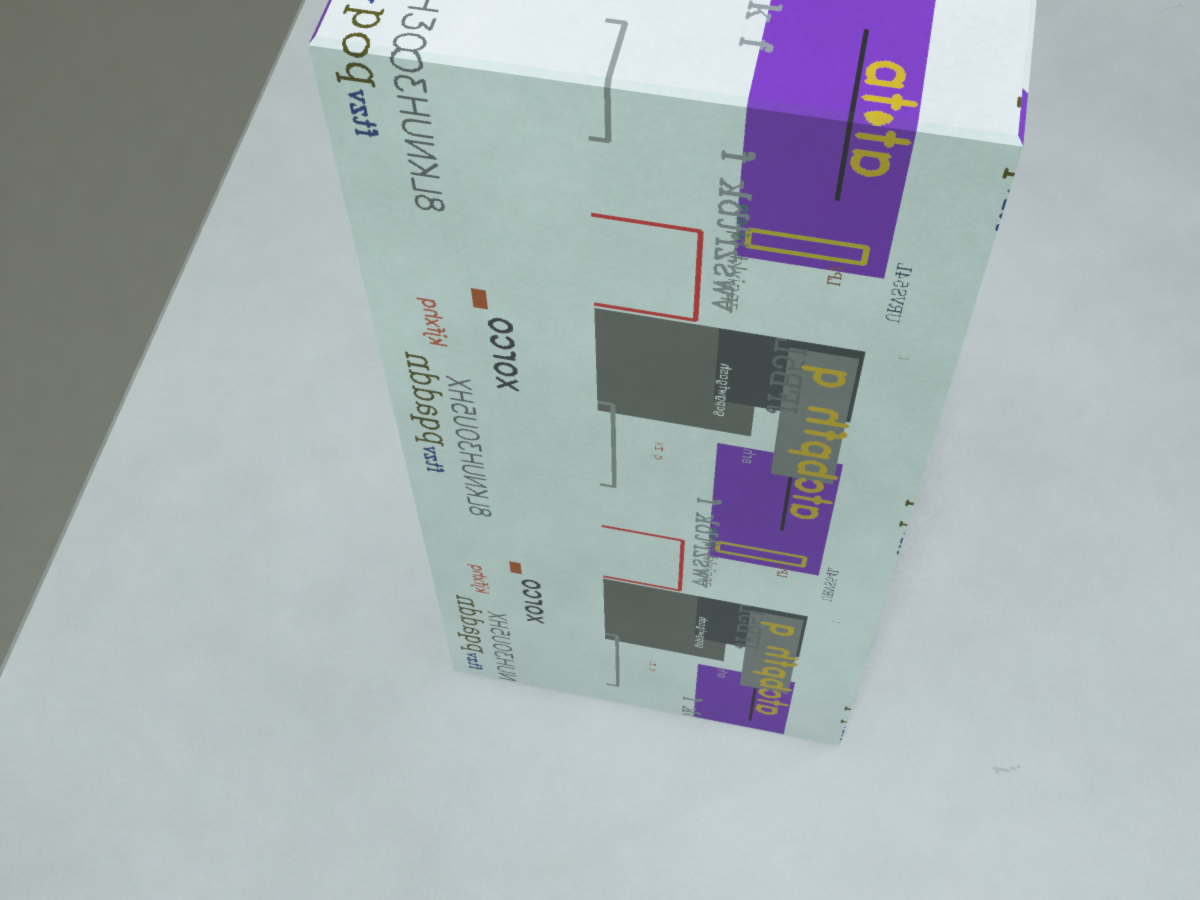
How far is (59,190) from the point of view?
1.64 meters

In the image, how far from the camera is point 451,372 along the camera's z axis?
0.23m

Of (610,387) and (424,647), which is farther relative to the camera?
(424,647)

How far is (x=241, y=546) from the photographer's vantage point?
13.53 inches

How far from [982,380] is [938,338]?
0.17 m

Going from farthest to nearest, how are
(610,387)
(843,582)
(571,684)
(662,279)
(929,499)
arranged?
(929,499), (571,684), (843,582), (610,387), (662,279)

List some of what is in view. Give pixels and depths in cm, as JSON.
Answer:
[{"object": "box", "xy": [672, 317], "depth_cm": 20.7}]

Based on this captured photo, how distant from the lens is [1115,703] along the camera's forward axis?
12.58 inches

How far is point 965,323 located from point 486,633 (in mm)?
142

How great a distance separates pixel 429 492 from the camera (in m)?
0.26

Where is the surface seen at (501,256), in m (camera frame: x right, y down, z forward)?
(-0.013, -0.026, 0.204)

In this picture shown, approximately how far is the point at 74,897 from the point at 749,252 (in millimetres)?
200

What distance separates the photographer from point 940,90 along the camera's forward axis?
0.17 m

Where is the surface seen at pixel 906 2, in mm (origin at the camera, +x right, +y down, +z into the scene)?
(36, -53, 179)

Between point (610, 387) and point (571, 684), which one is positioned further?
point (571, 684)

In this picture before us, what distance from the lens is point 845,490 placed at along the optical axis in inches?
9.19

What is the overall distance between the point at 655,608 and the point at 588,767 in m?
0.05

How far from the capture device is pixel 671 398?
0.731ft
